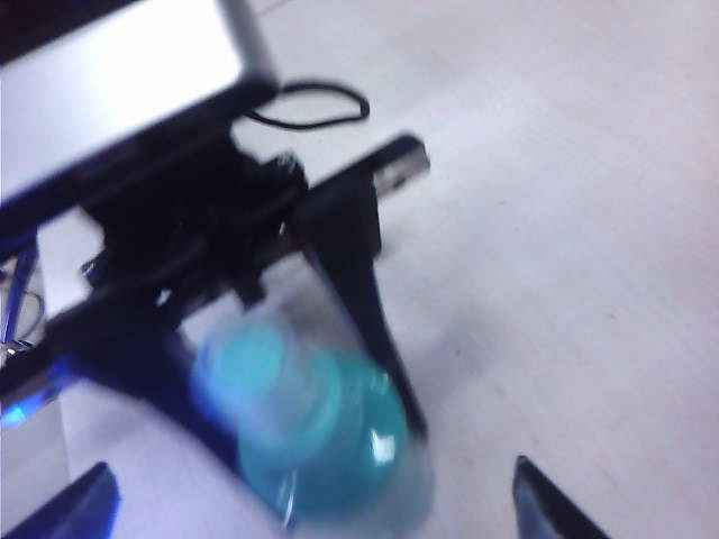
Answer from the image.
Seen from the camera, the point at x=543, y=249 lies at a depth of 230 millimetres.
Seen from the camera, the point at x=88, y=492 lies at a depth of 82 millimetres.
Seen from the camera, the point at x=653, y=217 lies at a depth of 224 millimetres.
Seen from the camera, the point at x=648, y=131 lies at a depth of 248 millimetres.
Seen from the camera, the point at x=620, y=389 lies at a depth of 191 millimetres.
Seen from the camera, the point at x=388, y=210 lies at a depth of 268 millimetres.
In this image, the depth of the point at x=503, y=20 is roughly 324 millimetres.
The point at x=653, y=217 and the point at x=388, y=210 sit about 122 millimetres from each other.
